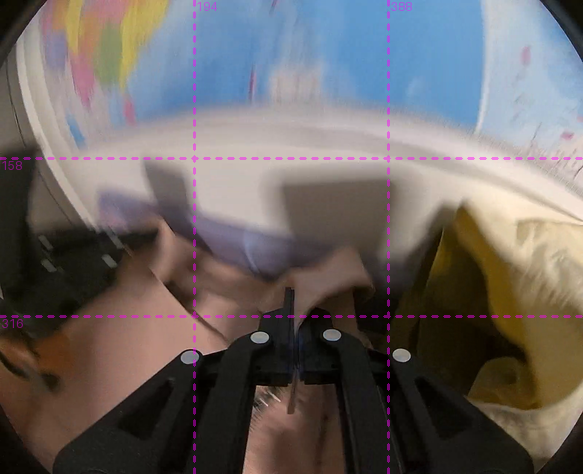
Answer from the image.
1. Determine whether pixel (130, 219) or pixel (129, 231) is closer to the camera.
pixel (129, 231)
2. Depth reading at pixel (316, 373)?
about 64mm
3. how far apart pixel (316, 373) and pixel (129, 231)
about 213mm
